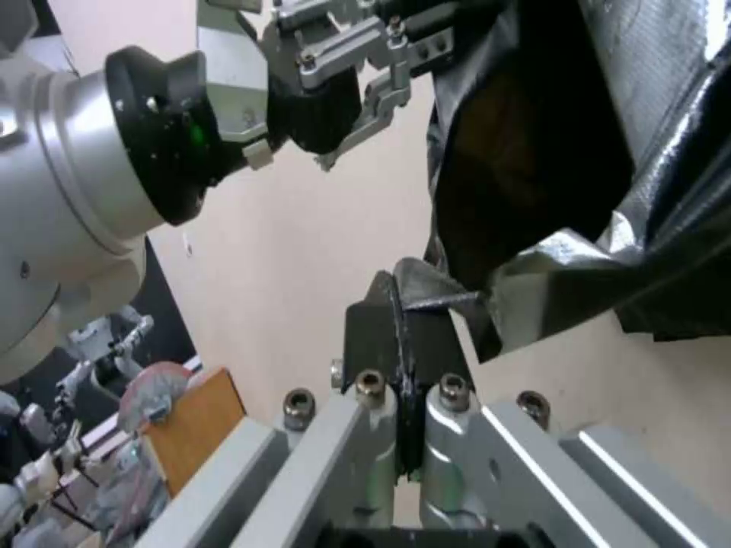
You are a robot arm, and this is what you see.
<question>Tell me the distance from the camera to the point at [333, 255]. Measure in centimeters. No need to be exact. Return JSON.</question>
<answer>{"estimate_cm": 64}</answer>
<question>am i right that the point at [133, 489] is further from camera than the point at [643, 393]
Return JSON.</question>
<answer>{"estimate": true}</answer>
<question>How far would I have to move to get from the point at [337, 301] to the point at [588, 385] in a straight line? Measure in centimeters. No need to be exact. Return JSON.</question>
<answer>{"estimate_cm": 41}</answer>
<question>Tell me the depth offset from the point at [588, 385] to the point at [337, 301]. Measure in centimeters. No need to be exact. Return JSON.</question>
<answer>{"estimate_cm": 28}</answer>
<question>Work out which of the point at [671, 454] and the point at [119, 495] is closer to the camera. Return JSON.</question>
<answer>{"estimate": "point at [671, 454]"}</answer>
